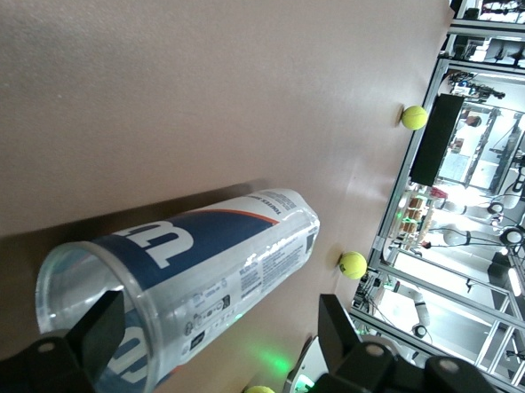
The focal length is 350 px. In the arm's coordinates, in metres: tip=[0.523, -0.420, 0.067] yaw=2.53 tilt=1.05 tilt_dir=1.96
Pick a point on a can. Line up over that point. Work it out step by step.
Can: at (195, 278)
Spot straight below the gripper: (212, 308)
Error right in the picture ≈ 0.001 m
Error up in the picture ≈ 0.016 m
Picture right, in the arm's axes = (cos(yaw), sin(yaw)) = (cos(2.53), sin(2.53)) = (-0.819, 0.574)
Picture up, in the arm's axes = (-sin(yaw), cos(yaw)) = (-0.574, -0.819)
Move = error right × picture right + error up × picture up = 0.001 × (-0.819, 0.574) + 0.016 × (-0.574, -0.819) = (-0.010, -0.013) m
Target = tip + move = (0.523, -0.420) + (-0.010, -0.013) = (0.513, -0.433) m
Distance to move = √((-0.010)² + (-0.013)²) = 0.016 m
Lined up already (within 0.02 m)? 0.016 < 0.02, so yes
